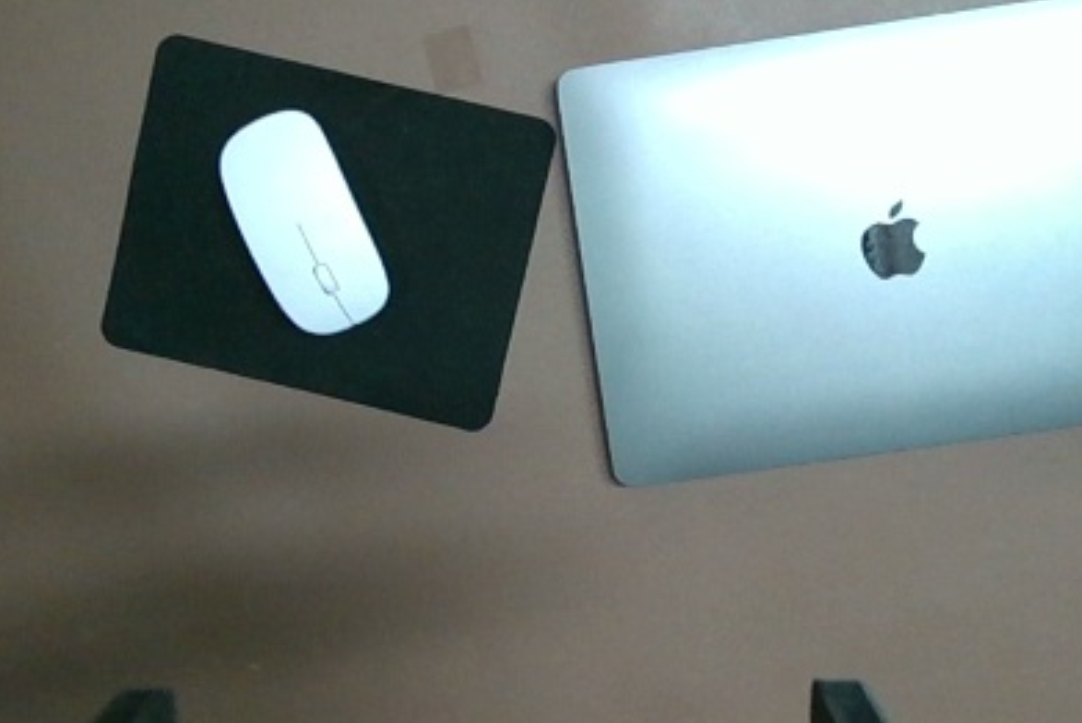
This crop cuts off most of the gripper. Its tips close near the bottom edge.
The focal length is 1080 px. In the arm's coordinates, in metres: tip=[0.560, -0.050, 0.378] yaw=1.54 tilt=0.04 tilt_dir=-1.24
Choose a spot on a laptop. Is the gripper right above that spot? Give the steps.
Laptop: at (911, 234)
Where the gripper would land: (578, 348)
Gap right in the picture ≈ 0.165 m
Gap up in the picture ≈ 0.054 m
Picture right, in the arm's axes = (cos(yaw), sin(yaw)) = (cos(1.54), sin(1.54)) = (0.031, 1.000)
Picture up, in the arm's axes = (-sin(yaw), cos(yaw)) = (-1.000, 0.031)
Move = gap right * picture right + gap up * picture up = 0.165 * (0.031, 1.000) + 0.054 * (-1.000, 0.031) = (-0.049, 0.167) m
Goal = tip + move = (0.560, -0.050) + (-0.049, 0.167) = (0.511, 0.117) m
Length of the move = sqrt((-0.049)^2 + 0.167^2) = 0.174 m
Lined up (within 0.02 m)? 0.174 >= 0.02, so no
